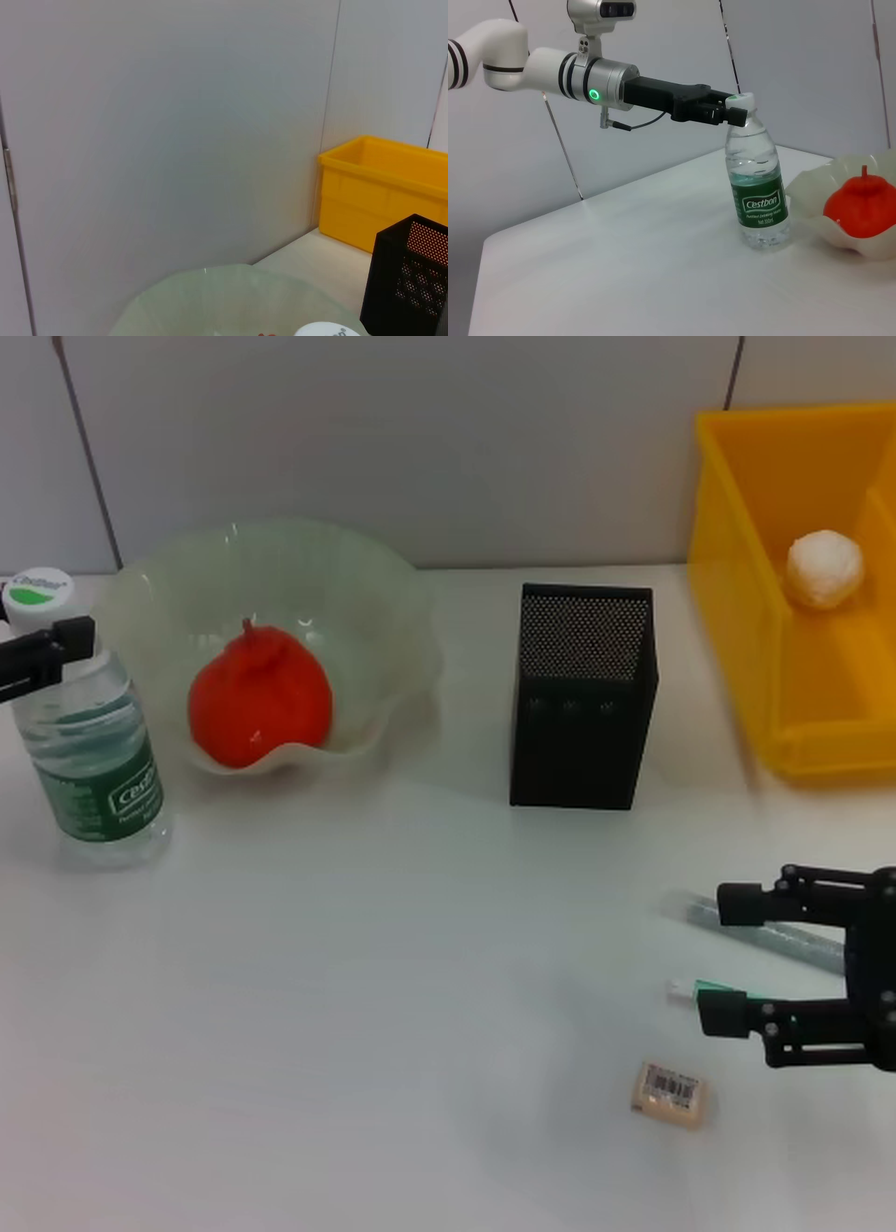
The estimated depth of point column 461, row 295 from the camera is 0.855 metres.
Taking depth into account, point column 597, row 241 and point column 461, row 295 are 0.381 metres apart.
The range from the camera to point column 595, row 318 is 0.479 metres.
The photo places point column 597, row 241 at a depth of 0.672 metres.
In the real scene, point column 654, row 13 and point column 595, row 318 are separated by 0.621 metres, point to point.
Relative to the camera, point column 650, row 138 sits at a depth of 0.922 metres.
